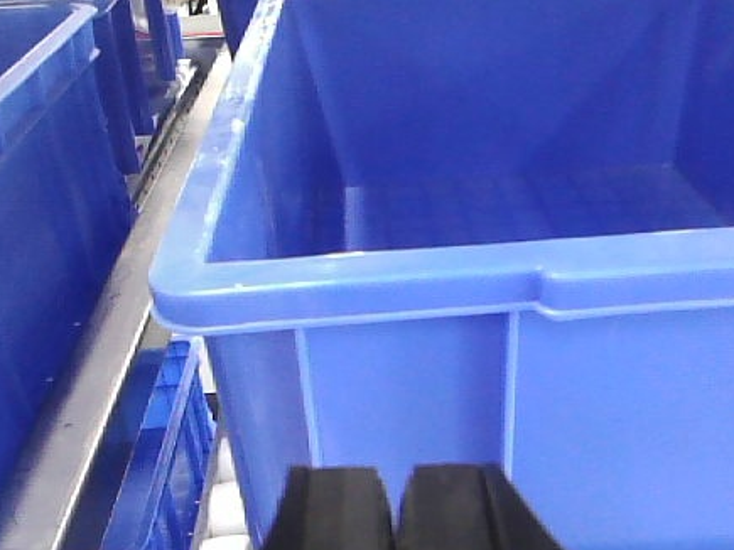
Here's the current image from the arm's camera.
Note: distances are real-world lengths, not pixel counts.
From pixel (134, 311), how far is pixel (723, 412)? roughly 36.6 centimeters
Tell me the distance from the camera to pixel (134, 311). The camera is 52.9 centimeters from pixel (134, 311).
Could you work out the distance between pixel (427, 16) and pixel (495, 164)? About 13.6 centimeters, straight-line.
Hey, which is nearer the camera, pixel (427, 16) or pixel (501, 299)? It's pixel (501, 299).
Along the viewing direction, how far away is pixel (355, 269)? About 24.4 centimeters from the camera.
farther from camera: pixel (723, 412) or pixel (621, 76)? Pixel (621, 76).
